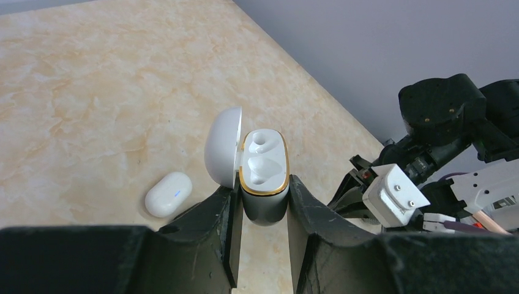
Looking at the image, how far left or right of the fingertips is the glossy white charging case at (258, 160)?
Left by 0.1 inches
